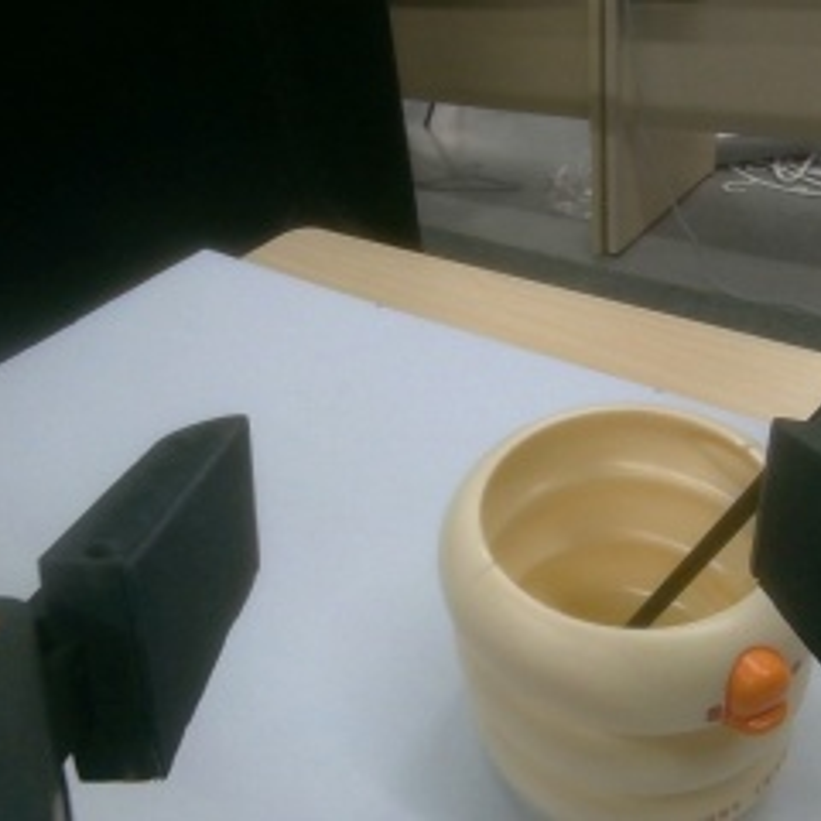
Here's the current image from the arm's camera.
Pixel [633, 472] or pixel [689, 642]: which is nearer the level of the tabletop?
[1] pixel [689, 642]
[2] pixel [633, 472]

2

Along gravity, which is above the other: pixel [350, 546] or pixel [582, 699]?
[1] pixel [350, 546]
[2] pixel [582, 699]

2

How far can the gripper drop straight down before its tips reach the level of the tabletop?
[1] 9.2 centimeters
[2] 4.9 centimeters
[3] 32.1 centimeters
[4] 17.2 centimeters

4

